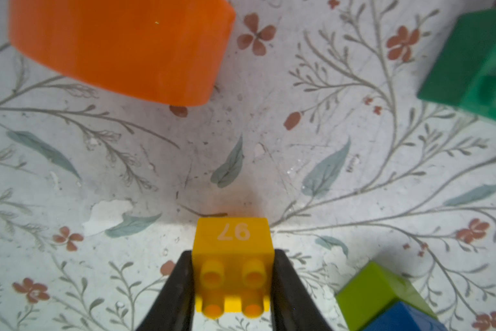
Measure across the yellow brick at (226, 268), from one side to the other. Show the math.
Real size ≈ 2.9 cm
Edge pixels: (193, 268), (272, 268)
Size in the image = 272 − 193 = 79 px
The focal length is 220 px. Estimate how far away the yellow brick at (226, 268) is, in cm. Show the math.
Depth = focal length × real size / size in the image = 220 × 2.9 / 79 = 8.1 cm
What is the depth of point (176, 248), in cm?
11.2
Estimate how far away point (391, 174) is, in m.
0.10
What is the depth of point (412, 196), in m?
0.10
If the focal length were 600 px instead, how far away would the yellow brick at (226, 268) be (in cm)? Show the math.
Depth = focal length × real size / size in the image = 600 × 2.9 / 79 = 22.0 cm
